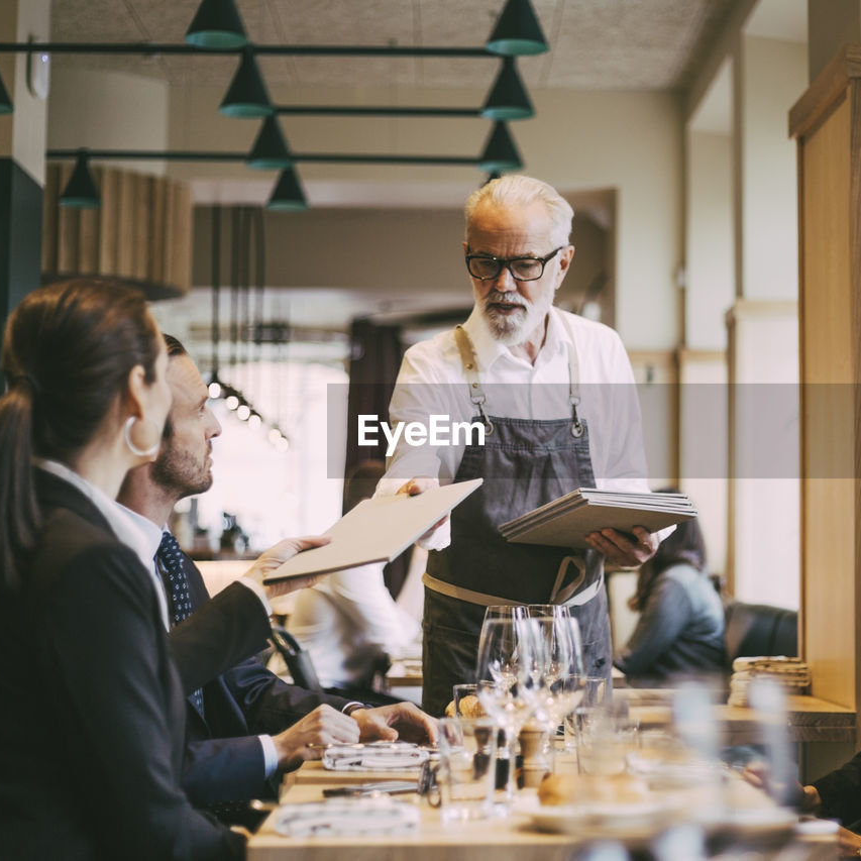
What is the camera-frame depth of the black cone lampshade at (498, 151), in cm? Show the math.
Edges: (501, 120), (501, 171)
Physical span across the view: about 25.2 cm
Apparent span = 171 - 120 = 51 px
Focal length: about 1180 px
Depth = focal length * physical span / apparent span = 1180 * 25.2 / 51 = 583.1 cm
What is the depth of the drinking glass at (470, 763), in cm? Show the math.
Edges: (469, 719), (465, 820)
Physical span across the view: about 12.3 cm
Apparent span = sqrt((469 - 465)^2 + (820 - 719)^2) = 101 px
Depth = focal length * physical span / apparent span = 1180 * 12.3 / 101 = 143.7 cm
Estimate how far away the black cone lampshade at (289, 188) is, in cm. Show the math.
Edges: (288, 166), (288, 211)
Physical span across the view: about 24.5 cm
Apparent span = 211 - 166 = 45 px
Depth = focal length * physical span / apparent span = 1180 * 24.5 / 45 = 642.4 cm
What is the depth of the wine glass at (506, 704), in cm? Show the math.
Edges: (513, 606), (501, 800)
Physical span across the view: about 27.6 cm
Apparent span = sqrt((513 - 501)^2 + (800 - 606)^2) = 194 px
Depth = focal length * physical span / apparent span = 1180 * 27.6 / 194 = 167.9 cm
